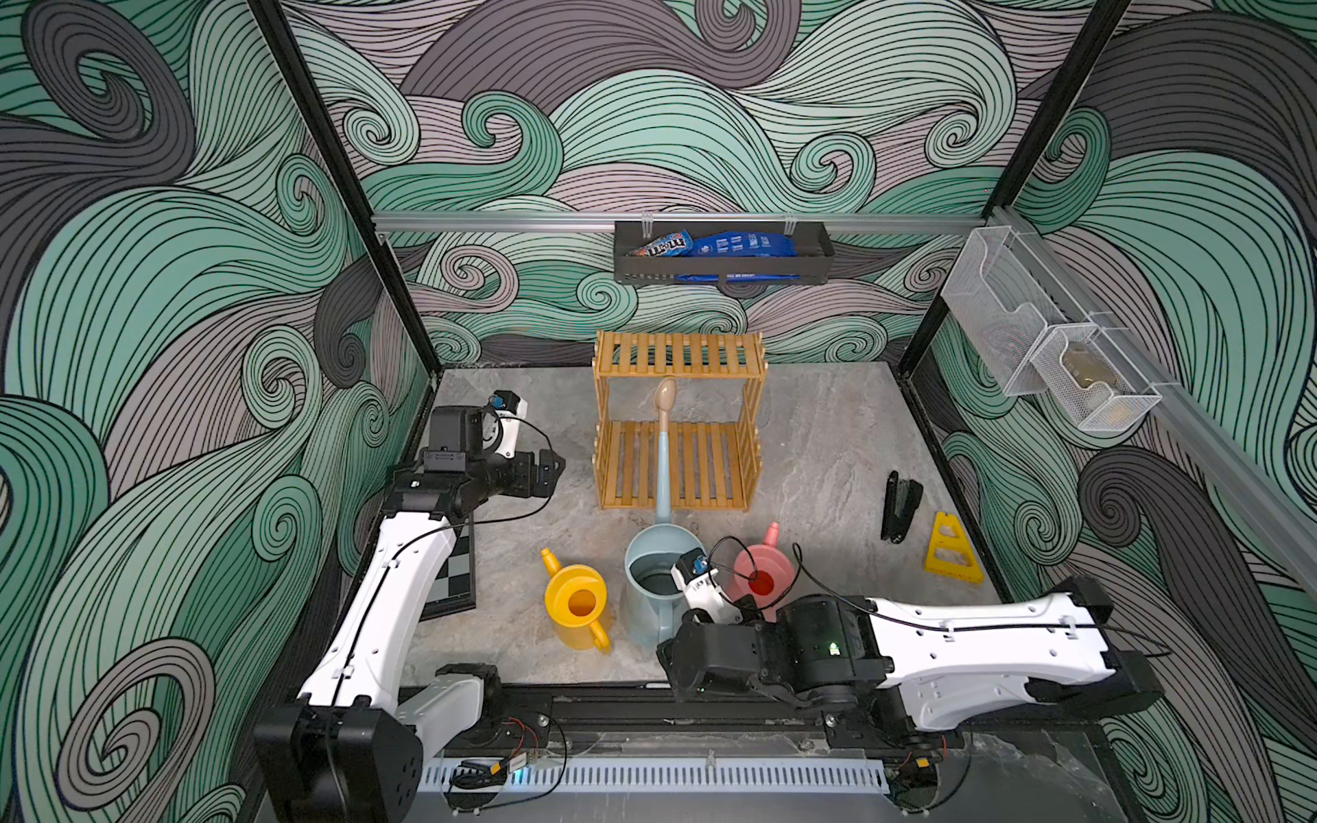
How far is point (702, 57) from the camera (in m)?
0.781
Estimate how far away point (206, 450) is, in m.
0.633
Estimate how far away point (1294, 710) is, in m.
0.525
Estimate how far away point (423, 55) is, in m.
0.781
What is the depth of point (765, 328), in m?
1.195
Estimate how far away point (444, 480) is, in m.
0.544
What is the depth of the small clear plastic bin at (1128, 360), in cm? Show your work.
True span ~ 14.1 cm
Edge pixels: (1095, 322), (1161, 398)
Span in the image = sqrt((1161 - 1095)**2 + (398 - 322)**2) = 101 px
Focal length ~ 500 px
Depth = focal length * true span / span in the image = 500 * 14.1 / 101 = 69.8 cm
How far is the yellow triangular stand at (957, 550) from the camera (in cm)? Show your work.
True span ~ 10.7 cm
Edge pixels: (952, 578), (962, 523)
Span in the image = sqrt((962 - 952)**2 + (578 - 523)**2) = 56 px
Depth = focal length * true span / span in the image = 500 * 10.7 / 56 = 95.5 cm
